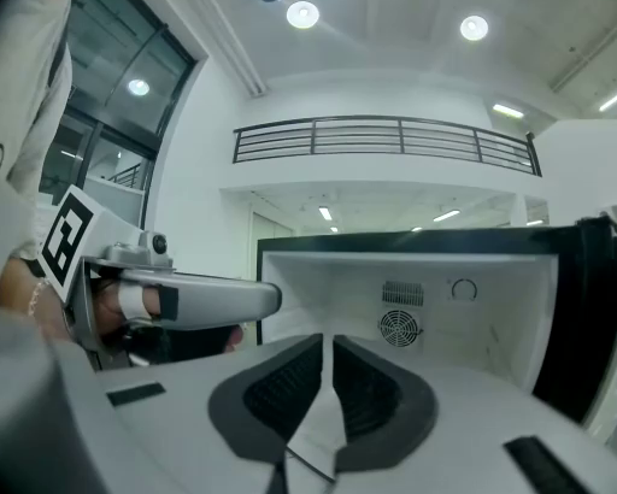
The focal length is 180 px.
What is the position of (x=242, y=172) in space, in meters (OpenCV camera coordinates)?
(-1.186, -1.308, 3.056)

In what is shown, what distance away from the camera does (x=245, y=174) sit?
304.1 centimetres

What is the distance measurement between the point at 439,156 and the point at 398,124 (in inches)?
36.55

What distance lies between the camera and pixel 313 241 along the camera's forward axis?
9.49 inches

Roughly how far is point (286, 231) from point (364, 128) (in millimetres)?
4745

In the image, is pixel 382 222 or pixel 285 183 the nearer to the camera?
pixel 285 183

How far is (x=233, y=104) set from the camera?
3.098m

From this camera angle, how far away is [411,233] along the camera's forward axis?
0.155 metres

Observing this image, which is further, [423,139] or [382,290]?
[423,139]

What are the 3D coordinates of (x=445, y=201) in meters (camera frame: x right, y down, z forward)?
(3.237, -1.099, 3.548)

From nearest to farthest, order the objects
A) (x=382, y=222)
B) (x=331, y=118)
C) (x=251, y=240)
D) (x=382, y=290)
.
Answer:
(x=382, y=290), (x=331, y=118), (x=251, y=240), (x=382, y=222)

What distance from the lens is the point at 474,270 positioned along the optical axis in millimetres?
245

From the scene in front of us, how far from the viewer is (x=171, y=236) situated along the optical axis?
7.460 feet

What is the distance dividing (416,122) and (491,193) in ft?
6.216

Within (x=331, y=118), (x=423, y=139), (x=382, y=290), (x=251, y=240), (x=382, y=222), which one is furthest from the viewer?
(x=382, y=222)

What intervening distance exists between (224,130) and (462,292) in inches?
161.76

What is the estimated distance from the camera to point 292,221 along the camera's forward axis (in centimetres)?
701.7

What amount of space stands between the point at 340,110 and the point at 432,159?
1.938 meters

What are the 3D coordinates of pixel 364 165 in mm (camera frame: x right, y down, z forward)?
(848, -1270, 2581)

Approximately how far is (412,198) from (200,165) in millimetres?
4307

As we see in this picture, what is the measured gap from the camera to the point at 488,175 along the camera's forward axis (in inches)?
83.20

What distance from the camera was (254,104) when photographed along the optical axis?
3.439 meters

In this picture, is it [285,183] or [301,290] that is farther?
[285,183]
